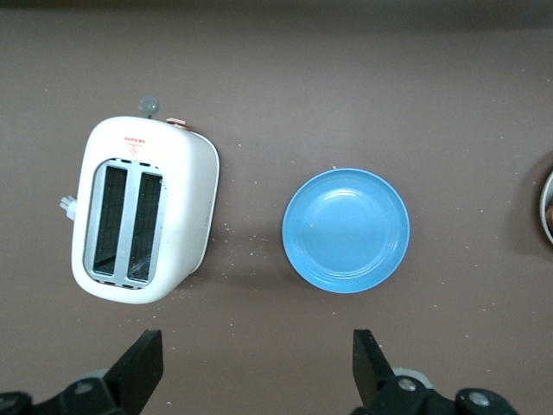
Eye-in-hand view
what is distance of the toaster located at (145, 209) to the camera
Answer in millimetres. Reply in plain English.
From the viewpoint of this photo, the toaster located at (145, 209) is 410 millimetres away.
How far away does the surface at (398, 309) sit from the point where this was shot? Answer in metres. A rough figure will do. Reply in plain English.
The distance between the lens and the surface at (398, 309) is 0.56 metres.
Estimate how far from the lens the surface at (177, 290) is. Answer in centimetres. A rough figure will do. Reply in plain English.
The camera is separated from the surface at (177, 290) by 56 centimetres.
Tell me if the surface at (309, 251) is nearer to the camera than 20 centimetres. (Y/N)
N.
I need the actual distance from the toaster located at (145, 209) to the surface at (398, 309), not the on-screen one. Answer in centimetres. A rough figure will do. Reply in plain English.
As the crow flies, the toaster located at (145, 209) to the surface at (398, 309) is 43 centimetres.
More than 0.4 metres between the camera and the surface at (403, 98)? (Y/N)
Y.
